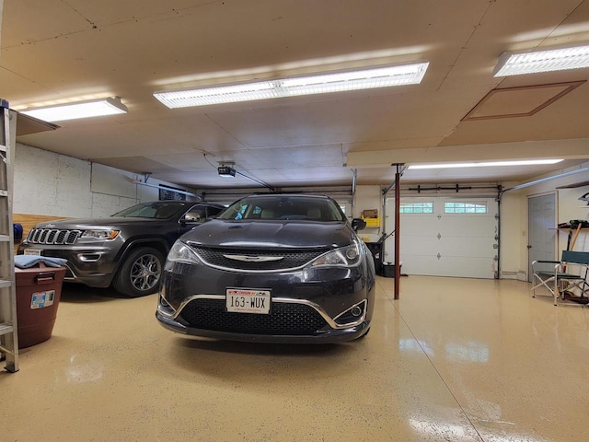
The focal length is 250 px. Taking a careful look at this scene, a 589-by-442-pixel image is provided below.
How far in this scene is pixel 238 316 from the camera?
1525 mm

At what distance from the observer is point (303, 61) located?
213 cm

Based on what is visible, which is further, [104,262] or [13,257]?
[104,262]

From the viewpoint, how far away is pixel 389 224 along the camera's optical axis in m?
7.30

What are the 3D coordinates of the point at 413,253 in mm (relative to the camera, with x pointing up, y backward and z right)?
(-903, -7027, 3295)

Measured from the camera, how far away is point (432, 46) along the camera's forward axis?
1.91m

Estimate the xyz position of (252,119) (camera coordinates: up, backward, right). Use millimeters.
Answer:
(1302, -3256, -536)

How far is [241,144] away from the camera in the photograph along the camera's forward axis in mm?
4219

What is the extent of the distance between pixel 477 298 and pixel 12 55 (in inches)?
247

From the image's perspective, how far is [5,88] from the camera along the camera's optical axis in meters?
2.68

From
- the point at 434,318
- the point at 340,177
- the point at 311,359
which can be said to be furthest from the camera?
the point at 340,177

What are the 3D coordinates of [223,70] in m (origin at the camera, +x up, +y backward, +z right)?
(1.36, -2.29, -0.64)

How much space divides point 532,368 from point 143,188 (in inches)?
316

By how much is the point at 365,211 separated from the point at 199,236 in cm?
616

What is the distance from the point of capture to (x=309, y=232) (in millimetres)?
1788

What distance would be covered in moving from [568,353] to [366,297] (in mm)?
1951

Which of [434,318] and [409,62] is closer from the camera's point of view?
[409,62]

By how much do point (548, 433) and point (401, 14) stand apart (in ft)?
7.99

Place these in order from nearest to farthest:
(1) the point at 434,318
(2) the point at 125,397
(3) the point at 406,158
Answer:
(2) the point at 125,397
(1) the point at 434,318
(3) the point at 406,158

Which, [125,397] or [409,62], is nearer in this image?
[125,397]

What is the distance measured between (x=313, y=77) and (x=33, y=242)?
382 cm

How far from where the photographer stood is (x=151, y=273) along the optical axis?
3598mm

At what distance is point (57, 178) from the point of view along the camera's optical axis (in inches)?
196
